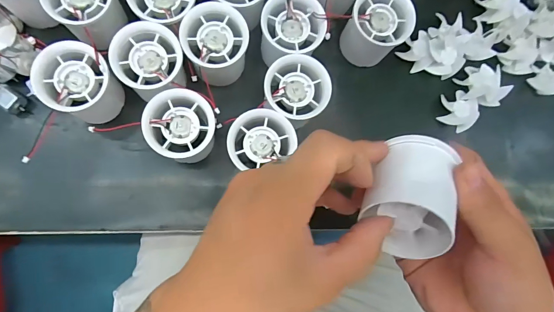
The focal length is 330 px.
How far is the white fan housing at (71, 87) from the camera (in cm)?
28.5
